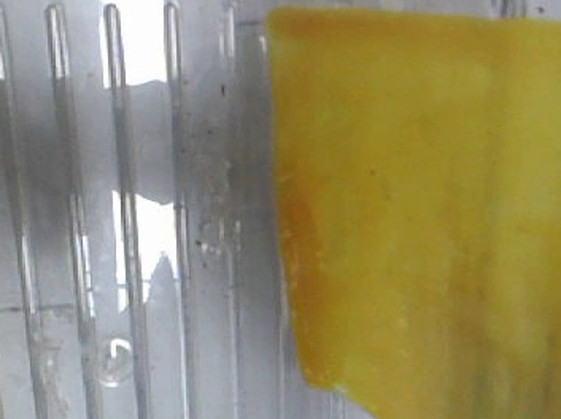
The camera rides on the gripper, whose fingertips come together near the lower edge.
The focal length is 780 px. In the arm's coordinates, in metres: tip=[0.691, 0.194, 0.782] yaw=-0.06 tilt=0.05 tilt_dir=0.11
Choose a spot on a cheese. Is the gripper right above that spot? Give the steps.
Cheese: pixel (450, 288)
Spot straight below the gripper: (240, 272)
Gap right in the picture ≈ 0.028 m
Gap up in the picture ≈ 0.022 m, ignoring height (the point only appears below the landing spot because of the viewpoint)
Picture right, in the arm's axes = (cos(yaw), sin(yaw)) = (cos(-0.06), sin(-0.06)) = (0.998, -0.060)
Picture up, in the arm's axes = (-sin(yaw), cos(yaw)) = (0.060, 0.998)
Move = gap right * picture right + gap up * picture up = 0.028 * (0.998, -0.060) + 0.022 * (0.060, 0.998) = (0.029, 0.020) m
Goal = tip + move = (0.691, 0.194) + (0.029, 0.020) = (0.720, 0.214) m
Length of the move = sqrt(0.029^2 + 0.020^2) = 0.035 m
Lined up (within 0.02 m)? 0.035 >= 0.02, so no
